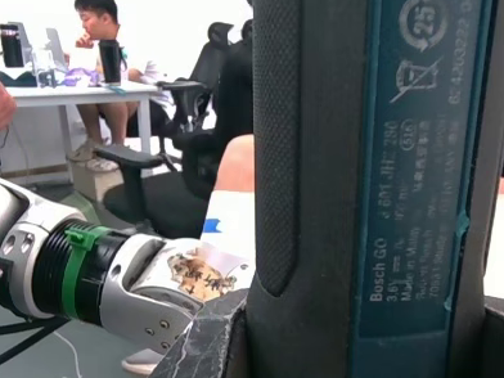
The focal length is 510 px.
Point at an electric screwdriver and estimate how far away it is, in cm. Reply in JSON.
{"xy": [386, 44], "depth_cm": 5.8}
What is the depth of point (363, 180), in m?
0.062
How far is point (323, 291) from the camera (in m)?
0.067
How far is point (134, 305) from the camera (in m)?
0.260
